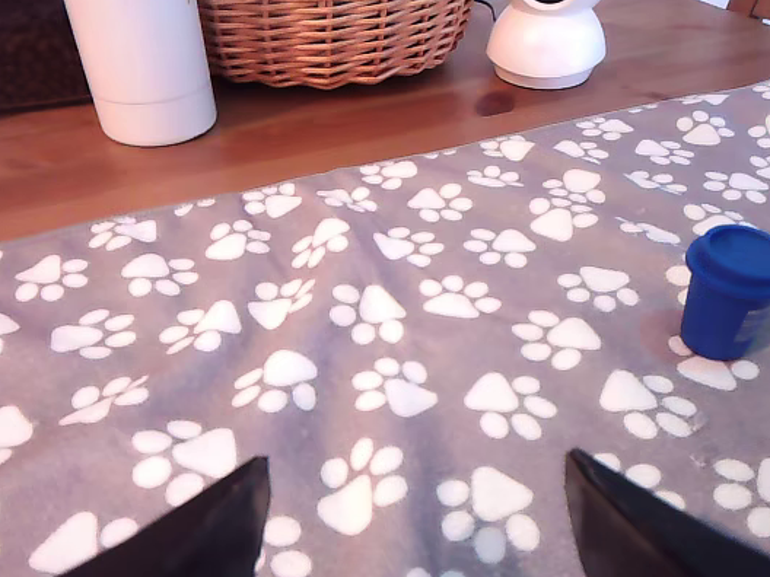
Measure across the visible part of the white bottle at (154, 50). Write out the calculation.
True size ≈ 6.8 cm
Endpoints: (82, 64), (203, 42)
Size in the image = √((203 - 82)² + (64 - 42)²) = 123 px
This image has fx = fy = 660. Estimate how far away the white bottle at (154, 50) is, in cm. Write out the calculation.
Depth = focal length × true size / size in the image = 660 × 6.8 / 123 = 36.5 cm
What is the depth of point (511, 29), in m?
0.45
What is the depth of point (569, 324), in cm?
27.2
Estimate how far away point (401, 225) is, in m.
0.33
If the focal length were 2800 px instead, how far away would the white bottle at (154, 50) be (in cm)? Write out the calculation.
Depth = focal length × true size / size in the image = 2800 × 6.8 / 123 = 154.8 cm
